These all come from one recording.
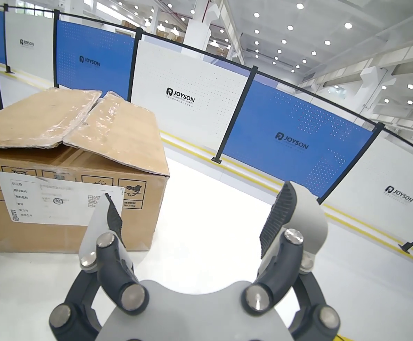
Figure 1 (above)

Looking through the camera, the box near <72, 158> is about 0.20 metres away.
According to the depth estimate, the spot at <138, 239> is 0.28 metres from the camera.
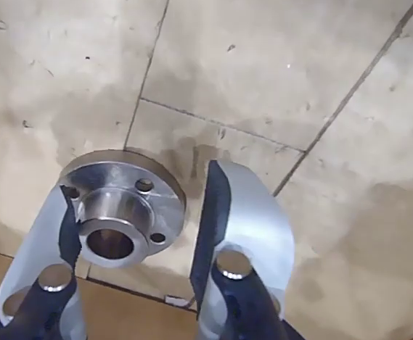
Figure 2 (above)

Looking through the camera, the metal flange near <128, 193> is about 0.13 metres away.
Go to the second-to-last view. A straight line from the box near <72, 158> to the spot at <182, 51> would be 2.31 metres long.
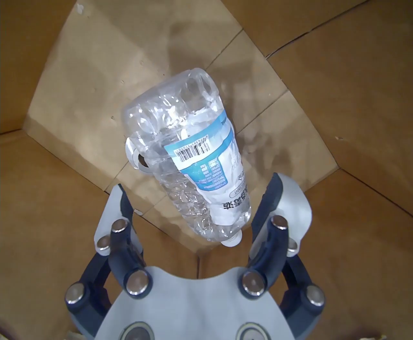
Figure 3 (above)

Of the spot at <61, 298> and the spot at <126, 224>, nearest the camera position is the spot at <126, 224>.
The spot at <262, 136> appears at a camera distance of 0.16 metres.
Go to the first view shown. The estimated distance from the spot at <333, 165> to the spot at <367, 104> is 6.48 metres.
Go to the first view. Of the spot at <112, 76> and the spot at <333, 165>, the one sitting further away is the spot at <112, 76>.
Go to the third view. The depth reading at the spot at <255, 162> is 0.18 metres.
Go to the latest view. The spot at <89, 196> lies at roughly 0.18 metres from the camera.
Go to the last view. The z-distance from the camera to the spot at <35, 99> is 0.15 metres.
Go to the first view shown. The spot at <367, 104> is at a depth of 6.03 metres.
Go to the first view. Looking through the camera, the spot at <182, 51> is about 2.03 metres away.
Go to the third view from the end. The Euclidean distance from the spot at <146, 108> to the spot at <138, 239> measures 2.51 metres.
